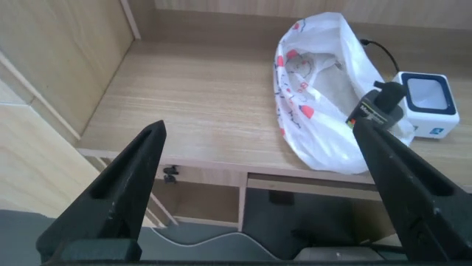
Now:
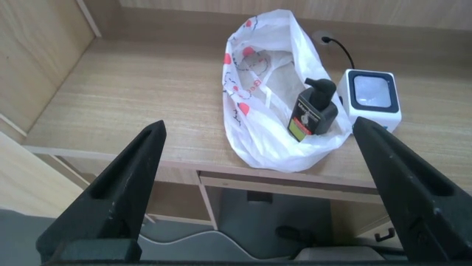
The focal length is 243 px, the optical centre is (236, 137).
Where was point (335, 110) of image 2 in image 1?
[400, 112]
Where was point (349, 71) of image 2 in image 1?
[402, 73]
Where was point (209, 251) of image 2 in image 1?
[234, 253]
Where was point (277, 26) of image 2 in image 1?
[324, 28]
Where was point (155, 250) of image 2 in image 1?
[179, 253]
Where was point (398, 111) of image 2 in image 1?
[456, 113]
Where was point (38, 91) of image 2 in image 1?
[90, 94]
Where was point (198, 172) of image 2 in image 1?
[247, 174]
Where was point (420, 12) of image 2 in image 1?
[458, 13]
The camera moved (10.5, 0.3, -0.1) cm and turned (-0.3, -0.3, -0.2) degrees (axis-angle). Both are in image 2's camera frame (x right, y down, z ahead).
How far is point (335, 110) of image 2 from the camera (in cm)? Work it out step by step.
Match in image 1: (400, 112)
Lens distortion: small
Without the rotation = (400, 112) rotated by (0.3, 0.3, 0.2) degrees = (402, 111)
Parallax in x = 402 - 335 = 67 px
Pixels from centre = 402 - 236 = 166 px
Depth = (focal length * move right - pixels from centre * move ahead) / parallax = (243 * 10.5 - 166 * (-0.1)) / 67 = (2551.5 - (-16.6)) / 67 = 2568.1 / 67 = 38.3 cm
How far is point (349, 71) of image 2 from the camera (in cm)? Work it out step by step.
Match in image 1: (402, 73)
Lens distortion: small
Without the rotation = (402, 73) rotated by (0.3, 0.3, 0.2) degrees = (404, 72)
Parallax in x = 404 - 349 = 55 px
Pixels from centre = 404 - 236 = 168 px
Depth = (focal length * move right - pixels from centre * move ahead) / parallax = (243 * 10.5 - 168 * (-0.1)) / 55 = (2551.5 - (-16.8)) / 55 = 2568.3 / 55 = 46.7 cm
